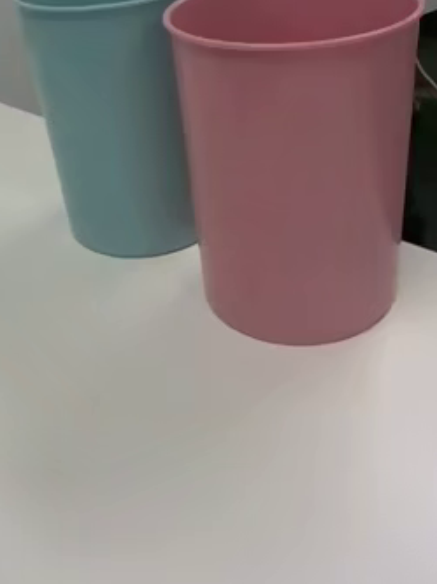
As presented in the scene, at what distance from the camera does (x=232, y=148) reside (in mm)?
417

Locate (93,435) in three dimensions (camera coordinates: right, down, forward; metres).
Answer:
(-0.079, 0.089, 0.449)

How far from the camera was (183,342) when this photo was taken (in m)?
0.512

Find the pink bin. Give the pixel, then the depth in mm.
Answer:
(297,153), 403 mm

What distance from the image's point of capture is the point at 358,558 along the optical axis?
374 millimetres

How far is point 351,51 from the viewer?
1.193 ft

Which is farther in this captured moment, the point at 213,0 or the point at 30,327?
the point at 30,327

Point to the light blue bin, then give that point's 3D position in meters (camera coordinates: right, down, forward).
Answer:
(116,102), at (-0.077, -0.144, 0.507)

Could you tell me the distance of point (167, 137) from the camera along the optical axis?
0.536m

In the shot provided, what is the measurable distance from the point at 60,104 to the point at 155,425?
0.835ft

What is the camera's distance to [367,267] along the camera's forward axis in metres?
0.470

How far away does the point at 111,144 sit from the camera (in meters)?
0.532

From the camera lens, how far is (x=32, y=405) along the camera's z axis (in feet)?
1.547

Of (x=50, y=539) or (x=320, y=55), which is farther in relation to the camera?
(x=50, y=539)

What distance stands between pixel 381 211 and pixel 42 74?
27.8 cm

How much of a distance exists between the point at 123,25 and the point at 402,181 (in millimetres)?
222

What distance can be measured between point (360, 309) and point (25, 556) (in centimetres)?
26.2

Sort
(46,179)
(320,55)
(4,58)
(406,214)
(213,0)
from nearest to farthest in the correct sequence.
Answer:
(320,55)
(213,0)
(46,179)
(4,58)
(406,214)

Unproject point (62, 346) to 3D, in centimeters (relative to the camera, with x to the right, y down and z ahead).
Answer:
(-11.6, 3.9, 51.8)
